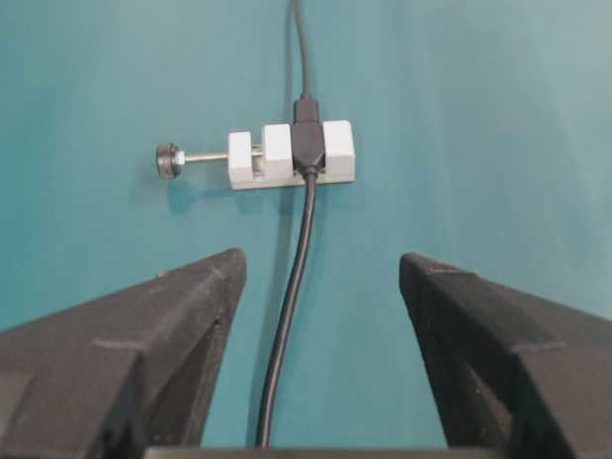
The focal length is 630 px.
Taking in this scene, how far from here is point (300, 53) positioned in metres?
0.403

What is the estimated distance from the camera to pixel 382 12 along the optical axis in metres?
0.421

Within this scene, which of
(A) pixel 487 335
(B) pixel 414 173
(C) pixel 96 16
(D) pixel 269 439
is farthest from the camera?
(C) pixel 96 16

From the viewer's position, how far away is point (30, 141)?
37.2 centimetres

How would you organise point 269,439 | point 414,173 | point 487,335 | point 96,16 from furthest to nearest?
point 96,16 > point 414,173 > point 269,439 > point 487,335

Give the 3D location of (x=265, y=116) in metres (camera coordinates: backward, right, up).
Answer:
(-0.374, -0.024, 0.067)

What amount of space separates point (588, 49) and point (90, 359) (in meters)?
0.404

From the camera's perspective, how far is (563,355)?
80 millimetres

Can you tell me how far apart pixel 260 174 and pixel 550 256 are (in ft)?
0.506

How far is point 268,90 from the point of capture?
0.385m

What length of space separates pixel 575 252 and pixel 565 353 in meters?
0.260

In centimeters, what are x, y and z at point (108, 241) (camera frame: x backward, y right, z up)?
(-33.1, -10.4, -0.7)

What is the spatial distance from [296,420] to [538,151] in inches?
7.93

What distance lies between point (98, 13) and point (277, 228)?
0.224m

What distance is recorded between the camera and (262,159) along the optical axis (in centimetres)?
33.0

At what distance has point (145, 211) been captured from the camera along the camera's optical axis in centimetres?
34.1

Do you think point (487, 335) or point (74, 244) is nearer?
point (487, 335)

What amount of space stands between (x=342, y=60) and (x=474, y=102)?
87 millimetres

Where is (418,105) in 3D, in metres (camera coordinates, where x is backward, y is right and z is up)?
(-0.373, 0.067, 0.074)

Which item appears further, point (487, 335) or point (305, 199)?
point (305, 199)

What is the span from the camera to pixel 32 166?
0.362m

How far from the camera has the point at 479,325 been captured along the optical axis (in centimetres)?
9.4
